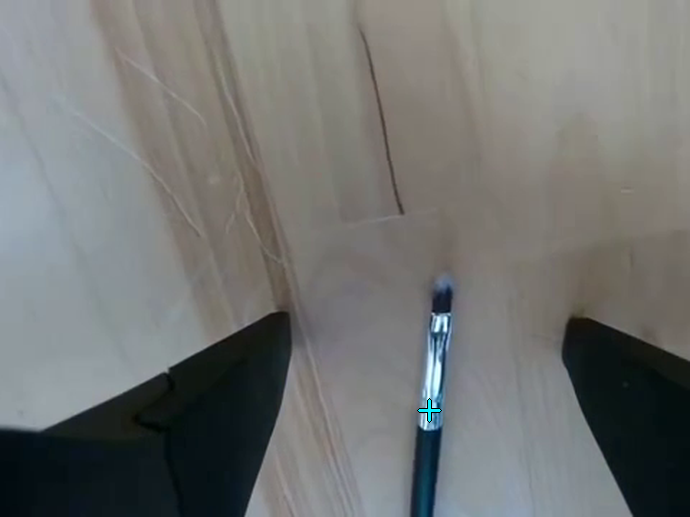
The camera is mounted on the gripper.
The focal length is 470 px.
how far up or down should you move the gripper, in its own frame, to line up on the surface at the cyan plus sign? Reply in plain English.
Moving 0.7 in down aligns it.
